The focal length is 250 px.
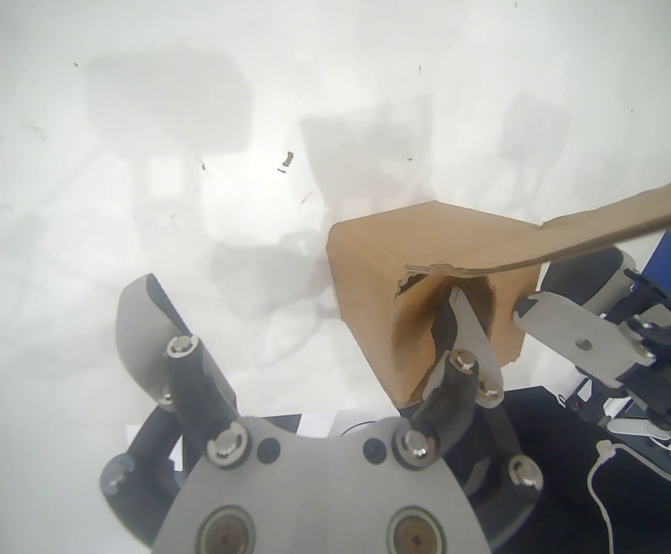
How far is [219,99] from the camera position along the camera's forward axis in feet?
0.39

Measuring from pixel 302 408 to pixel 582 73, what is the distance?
35.6 centimetres

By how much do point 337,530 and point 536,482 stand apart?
55 mm

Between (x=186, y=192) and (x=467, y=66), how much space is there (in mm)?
179

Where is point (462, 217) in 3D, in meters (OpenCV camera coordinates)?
(0.074, -0.032, 0.134)

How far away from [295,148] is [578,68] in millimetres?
221

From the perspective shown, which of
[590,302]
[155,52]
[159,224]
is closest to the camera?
[155,52]

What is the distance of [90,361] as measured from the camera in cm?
15.5

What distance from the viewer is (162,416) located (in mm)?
76

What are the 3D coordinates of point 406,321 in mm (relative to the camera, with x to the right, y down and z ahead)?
(35, 19, 110)

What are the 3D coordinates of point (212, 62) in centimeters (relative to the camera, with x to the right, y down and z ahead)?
(-5.3, -10.0, 11.1)

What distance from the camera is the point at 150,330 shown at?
7.9 cm

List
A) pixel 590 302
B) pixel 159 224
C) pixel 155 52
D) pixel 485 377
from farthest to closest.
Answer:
1. pixel 590 302
2. pixel 159 224
3. pixel 155 52
4. pixel 485 377

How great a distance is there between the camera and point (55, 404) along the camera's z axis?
0.525 feet

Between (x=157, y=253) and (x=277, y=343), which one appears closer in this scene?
(x=157, y=253)

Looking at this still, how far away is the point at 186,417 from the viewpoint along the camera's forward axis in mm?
62

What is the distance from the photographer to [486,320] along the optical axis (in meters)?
0.12

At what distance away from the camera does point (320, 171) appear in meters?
0.15

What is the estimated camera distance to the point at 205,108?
11.8 cm

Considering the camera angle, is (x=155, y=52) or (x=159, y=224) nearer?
(x=155, y=52)

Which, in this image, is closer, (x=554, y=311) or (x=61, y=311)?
(x=554, y=311)

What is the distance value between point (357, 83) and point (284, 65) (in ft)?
0.13

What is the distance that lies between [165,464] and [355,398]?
0.670ft
